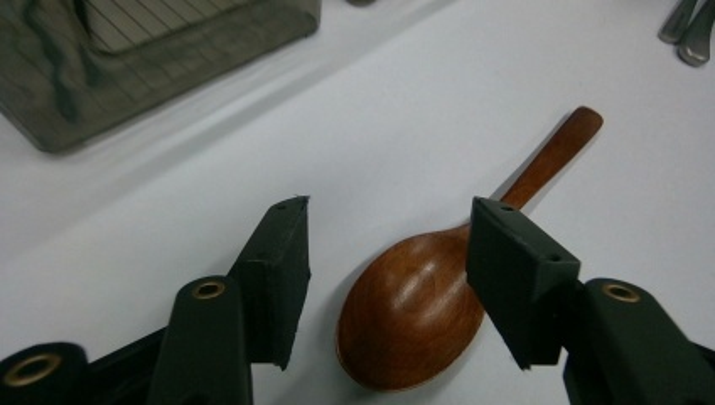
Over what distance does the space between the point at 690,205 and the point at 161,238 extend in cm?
24.6

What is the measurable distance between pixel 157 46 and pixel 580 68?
235mm

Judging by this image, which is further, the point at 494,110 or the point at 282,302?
the point at 494,110

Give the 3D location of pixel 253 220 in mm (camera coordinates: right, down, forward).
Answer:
(-43, 7, 150)

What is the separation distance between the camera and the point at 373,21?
0.23m

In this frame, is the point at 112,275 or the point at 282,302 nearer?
the point at 282,302

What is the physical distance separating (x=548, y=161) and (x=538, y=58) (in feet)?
0.28

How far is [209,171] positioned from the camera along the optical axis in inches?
6.26

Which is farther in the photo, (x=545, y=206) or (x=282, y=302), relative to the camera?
(x=545, y=206)

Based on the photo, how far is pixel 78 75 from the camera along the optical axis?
0.13 m

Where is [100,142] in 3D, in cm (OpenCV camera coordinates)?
(-11.3, -2.6, 15.9)

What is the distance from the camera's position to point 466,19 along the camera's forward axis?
23.8 cm

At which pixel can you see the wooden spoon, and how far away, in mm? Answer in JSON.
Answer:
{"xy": [422, 304], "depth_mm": 112}

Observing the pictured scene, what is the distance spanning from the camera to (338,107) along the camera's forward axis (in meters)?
0.19

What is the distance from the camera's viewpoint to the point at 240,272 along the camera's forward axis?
0.07 m

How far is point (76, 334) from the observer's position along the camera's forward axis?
0.399 feet

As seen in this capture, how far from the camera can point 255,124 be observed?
17.5 centimetres

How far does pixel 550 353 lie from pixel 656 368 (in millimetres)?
24
